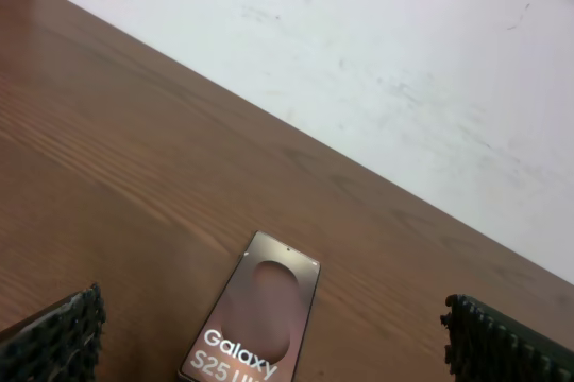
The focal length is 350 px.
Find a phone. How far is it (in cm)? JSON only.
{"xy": [245, 350], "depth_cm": 24.8}
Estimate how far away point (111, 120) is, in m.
0.39
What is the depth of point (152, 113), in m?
0.44
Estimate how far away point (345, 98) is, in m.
0.57
